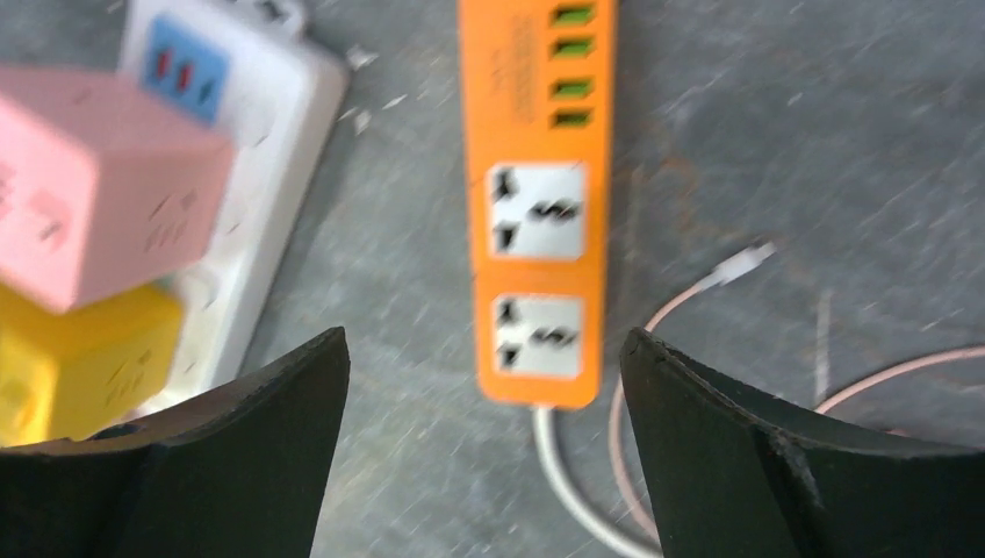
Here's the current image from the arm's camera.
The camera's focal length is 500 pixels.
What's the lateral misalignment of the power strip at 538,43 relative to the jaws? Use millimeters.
Right 17 millimeters
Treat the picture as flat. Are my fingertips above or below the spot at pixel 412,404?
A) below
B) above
B)
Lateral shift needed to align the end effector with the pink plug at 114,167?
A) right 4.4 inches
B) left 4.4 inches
B)
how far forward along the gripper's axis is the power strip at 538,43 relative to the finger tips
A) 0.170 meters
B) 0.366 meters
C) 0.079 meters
C)
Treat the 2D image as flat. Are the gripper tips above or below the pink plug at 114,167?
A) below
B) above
A)
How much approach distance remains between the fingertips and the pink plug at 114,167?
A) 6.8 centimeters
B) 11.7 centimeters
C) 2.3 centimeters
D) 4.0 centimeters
D)
